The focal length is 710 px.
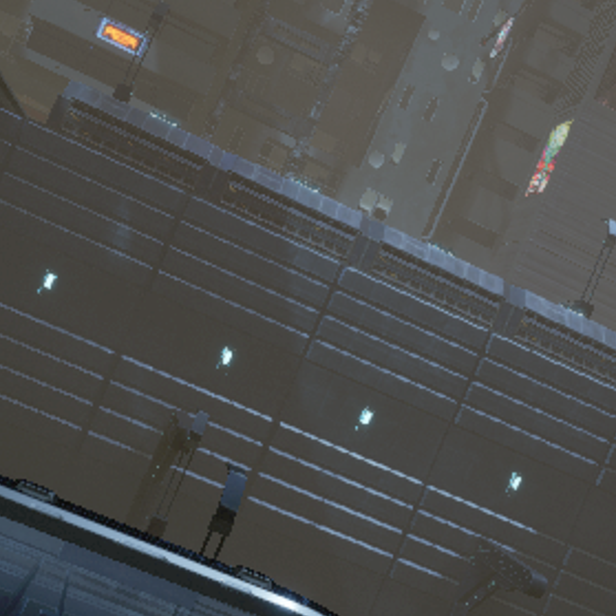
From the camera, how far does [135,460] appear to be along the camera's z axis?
23618 millimetres

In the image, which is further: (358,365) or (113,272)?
(358,365)

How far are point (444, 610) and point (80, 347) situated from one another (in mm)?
16274

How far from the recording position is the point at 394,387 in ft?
84.5

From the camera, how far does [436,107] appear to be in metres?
39.8

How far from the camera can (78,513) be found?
25.5 ft

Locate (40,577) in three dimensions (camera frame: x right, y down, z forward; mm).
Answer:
(-7173, 7210, 18009)

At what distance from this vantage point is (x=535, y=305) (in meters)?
27.8

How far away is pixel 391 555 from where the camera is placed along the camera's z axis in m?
25.8

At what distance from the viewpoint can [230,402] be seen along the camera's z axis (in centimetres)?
2442

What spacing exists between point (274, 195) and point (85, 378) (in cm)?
926

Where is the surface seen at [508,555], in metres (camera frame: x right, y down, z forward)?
(6.64, 8.38, 24.72)

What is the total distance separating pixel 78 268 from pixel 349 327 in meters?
9.70

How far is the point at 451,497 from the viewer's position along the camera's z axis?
86.1ft

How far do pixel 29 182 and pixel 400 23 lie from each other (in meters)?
25.9

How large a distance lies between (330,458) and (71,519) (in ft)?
59.5

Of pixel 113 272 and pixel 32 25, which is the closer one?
pixel 113 272

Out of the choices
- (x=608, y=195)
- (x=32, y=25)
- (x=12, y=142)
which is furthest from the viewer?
(x=608, y=195)

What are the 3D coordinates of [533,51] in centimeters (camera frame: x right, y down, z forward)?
(1257, -1460, 4261)

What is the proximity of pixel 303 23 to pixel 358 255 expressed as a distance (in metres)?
18.6

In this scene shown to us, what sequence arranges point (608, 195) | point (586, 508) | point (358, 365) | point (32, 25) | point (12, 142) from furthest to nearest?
point (608, 195), point (32, 25), point (586, 508), point (358, 365), point (12, 142)

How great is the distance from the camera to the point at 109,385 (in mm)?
23422

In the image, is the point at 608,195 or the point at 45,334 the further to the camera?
the point at 608,195
